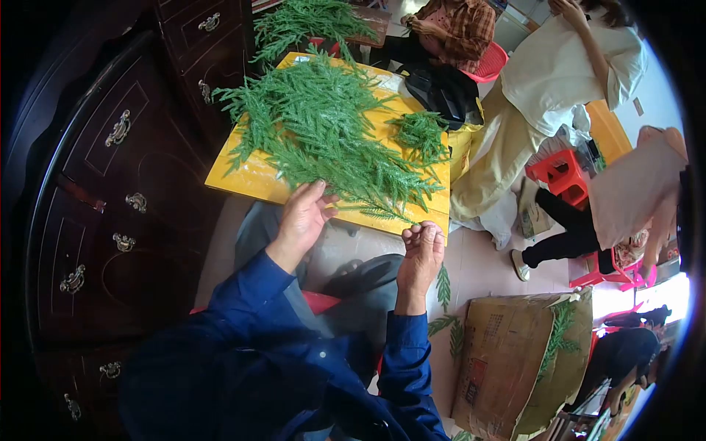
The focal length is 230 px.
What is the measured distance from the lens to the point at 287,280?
38.1cm

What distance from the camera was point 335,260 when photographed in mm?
972

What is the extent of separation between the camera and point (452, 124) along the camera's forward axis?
1.973 feet

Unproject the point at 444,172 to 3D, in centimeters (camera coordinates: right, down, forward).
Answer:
(26.2, -13.6, 56.8)

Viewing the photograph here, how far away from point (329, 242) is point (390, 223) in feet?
1.738

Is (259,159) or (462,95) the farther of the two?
(462,95)

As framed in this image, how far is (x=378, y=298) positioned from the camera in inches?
18.86

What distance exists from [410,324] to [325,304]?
30.7 cm

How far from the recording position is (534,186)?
0.982 meters

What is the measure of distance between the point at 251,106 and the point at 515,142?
0.855 metres

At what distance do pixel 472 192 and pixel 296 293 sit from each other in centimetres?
87.2

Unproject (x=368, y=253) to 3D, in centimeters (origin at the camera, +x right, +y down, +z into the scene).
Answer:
(8.9, 13.8, 99.5)

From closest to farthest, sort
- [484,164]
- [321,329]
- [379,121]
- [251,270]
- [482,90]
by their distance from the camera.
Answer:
[251,270] → [321,329] → [379,121] → [484,164] → [482,90]

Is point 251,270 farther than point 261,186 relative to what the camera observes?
No

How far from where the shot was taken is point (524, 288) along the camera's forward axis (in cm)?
112.0

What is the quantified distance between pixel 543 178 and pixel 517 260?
2.655 feet

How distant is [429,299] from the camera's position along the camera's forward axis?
993 mm

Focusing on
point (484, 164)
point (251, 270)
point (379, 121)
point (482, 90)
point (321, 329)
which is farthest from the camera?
point (482, 90)

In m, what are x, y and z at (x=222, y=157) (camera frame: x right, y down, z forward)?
(-0.312, -0.162, 0.485)

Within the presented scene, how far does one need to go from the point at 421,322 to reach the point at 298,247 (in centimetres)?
24.9

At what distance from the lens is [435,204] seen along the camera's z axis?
53.1 cm

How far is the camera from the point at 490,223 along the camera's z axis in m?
1.046

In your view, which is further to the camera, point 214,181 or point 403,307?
point 214,181
